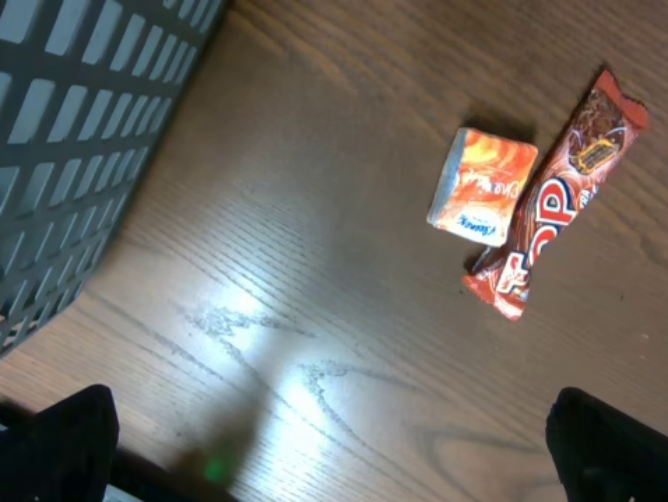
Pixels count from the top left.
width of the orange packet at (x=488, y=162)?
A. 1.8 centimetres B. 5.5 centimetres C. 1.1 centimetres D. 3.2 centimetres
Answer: B
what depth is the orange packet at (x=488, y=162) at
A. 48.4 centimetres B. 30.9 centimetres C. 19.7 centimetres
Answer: B
